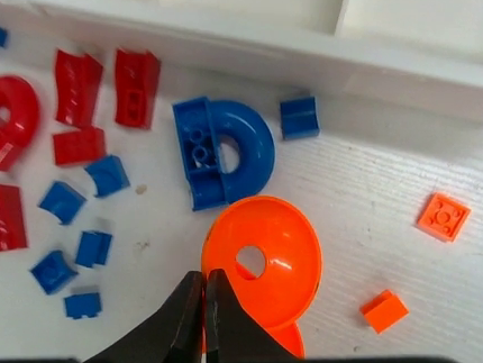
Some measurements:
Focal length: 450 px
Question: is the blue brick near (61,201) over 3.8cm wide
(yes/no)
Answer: no

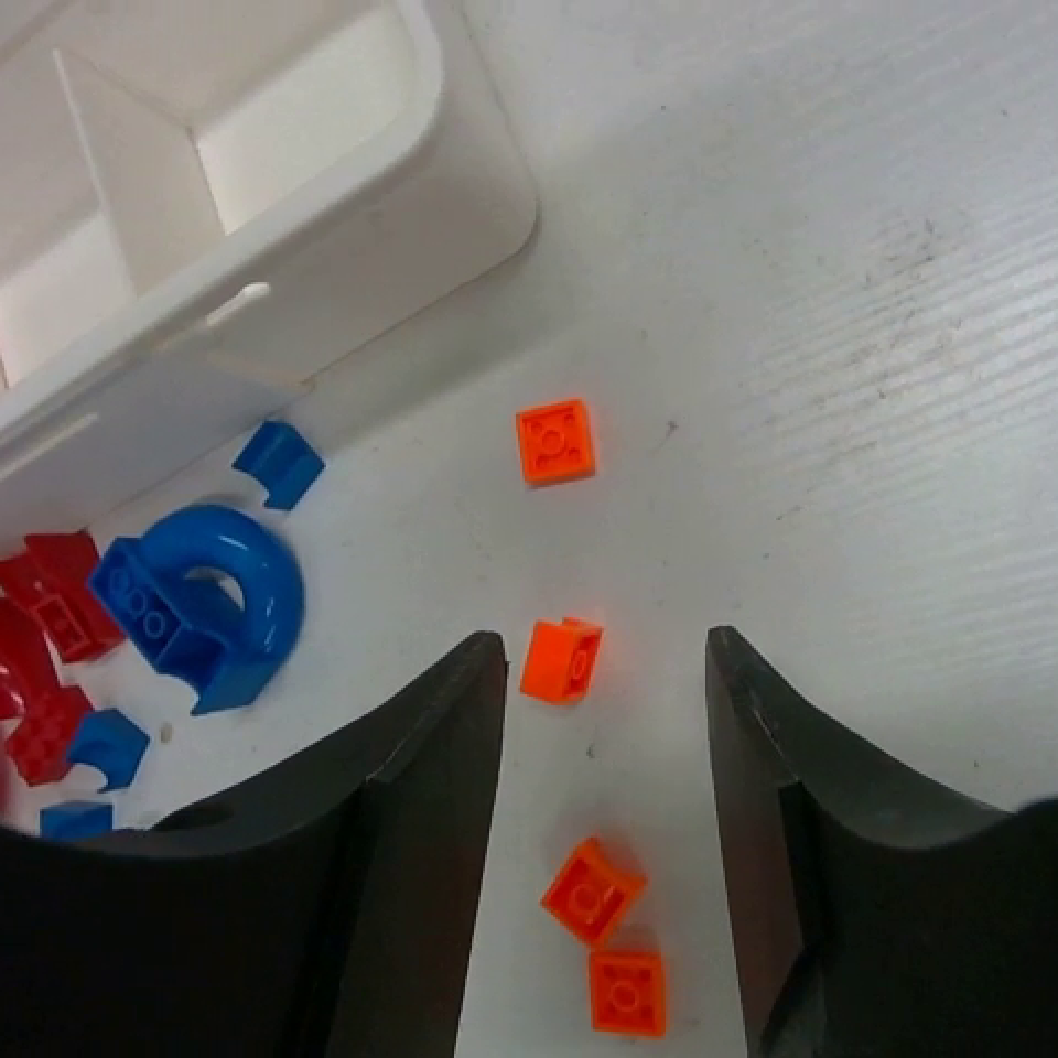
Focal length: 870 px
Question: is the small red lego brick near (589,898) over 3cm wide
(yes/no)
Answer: no

